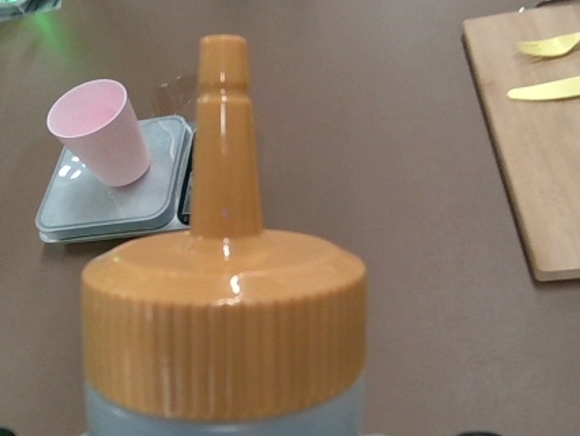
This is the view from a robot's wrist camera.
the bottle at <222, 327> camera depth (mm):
75
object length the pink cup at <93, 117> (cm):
10
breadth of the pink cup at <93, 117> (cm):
7
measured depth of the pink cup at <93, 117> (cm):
50
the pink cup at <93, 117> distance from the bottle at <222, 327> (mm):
471
